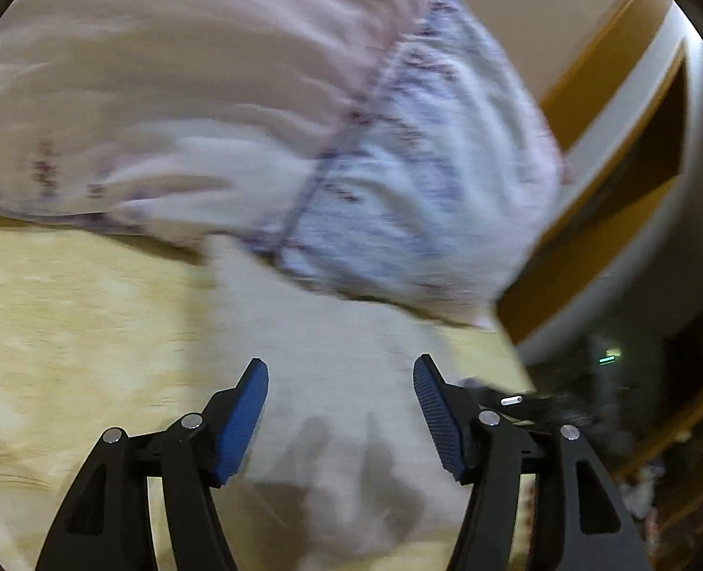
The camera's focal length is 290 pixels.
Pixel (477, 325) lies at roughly 513 mm from the camera.
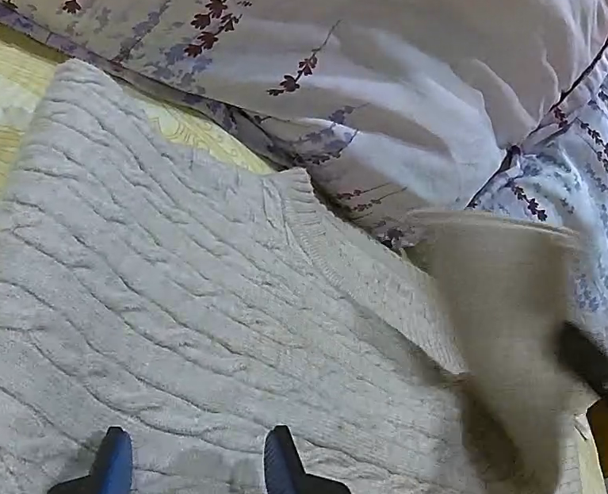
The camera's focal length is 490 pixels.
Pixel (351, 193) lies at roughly 301 mm from the camera.
